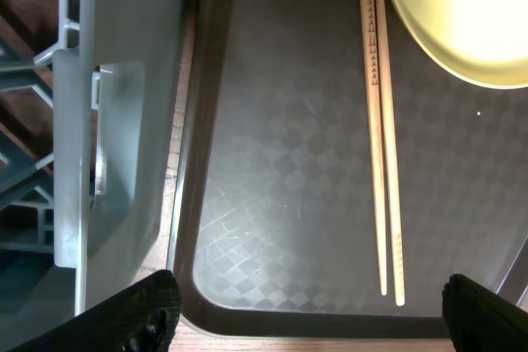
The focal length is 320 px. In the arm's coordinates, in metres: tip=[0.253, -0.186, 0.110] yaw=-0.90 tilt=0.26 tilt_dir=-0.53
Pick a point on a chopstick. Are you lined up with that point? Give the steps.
Chopstick: at (369, 28)
Spot straight below the gripper: (266, 166)
Gap right in the picture ≈ 0.062 m
Gap up in the picture ≈ 0.080 m
Picture right, in the arm's axes = (cos(yaw), sin(yaw)) = (cos(-0.90), sin(-0.90)) = (0.622, -0.783)
Picture up, in the arm's axes = (-sin(yaw), cos(yaw)) = (0.783, 0.622)
Move = gap right × picture right + gap up × picture up = 0.062 × (0.622, -0.783) + 0.080 × (0.783, 0.622) = (0.101, 0.001) m
Goal = tip + move = (0.253, -0.186) + (0.101, 0.001) = (0.354, -0.185) m
Distance to move = √(0.101² + 0.001²) = 0.101 m
Lined up (within 0.02 m)? 0.101 ≥ 0.02, so no
